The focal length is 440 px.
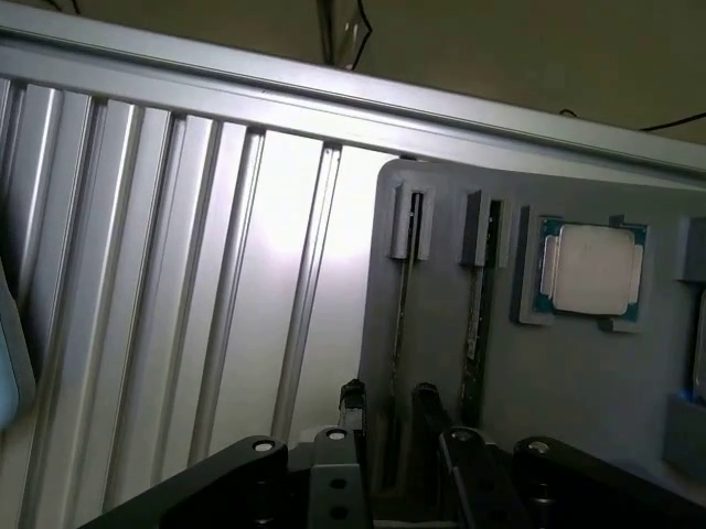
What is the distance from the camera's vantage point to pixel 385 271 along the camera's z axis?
0.218 meters

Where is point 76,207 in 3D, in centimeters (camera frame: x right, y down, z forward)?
(-13.9, -3.1, 21.6)

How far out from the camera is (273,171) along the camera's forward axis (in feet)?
0.723

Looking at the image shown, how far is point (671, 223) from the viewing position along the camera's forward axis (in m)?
0.221

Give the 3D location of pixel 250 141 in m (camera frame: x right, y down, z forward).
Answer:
(-0.052, -0.066, 0.222)

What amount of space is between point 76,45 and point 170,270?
0.120 m

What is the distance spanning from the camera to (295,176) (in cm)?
22.1

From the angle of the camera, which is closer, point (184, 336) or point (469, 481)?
point (469, 481)

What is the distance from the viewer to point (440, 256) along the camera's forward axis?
21.7 cm

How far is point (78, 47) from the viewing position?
0.214 meters

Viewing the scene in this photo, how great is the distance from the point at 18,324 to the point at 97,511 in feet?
0.340

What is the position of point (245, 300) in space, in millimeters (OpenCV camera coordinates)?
(-54, 16, 221)

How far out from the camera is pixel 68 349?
217mm

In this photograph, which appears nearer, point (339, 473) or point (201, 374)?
point (339, 473)

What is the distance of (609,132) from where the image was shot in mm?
227

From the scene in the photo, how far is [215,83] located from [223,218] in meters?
0.070

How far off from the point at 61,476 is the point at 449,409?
199mm

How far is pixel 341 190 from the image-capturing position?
0.729 ft

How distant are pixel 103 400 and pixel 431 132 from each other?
21.7 cm

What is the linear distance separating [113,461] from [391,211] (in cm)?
18.9

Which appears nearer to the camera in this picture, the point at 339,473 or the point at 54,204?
the point at 339,473
